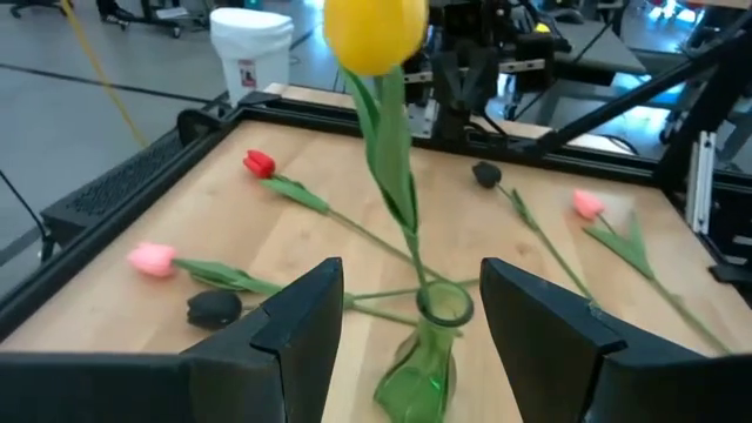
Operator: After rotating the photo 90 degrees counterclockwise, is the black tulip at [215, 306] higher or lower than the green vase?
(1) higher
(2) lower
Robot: (2) lower
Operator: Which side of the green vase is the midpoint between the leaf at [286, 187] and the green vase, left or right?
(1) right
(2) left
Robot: (2) left
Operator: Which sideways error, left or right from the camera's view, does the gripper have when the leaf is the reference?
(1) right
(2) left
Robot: (1) right
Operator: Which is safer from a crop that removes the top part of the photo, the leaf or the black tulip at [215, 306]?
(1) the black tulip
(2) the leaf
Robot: (1) the black tulip
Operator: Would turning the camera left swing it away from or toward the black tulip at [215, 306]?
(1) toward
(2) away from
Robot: (1) toward
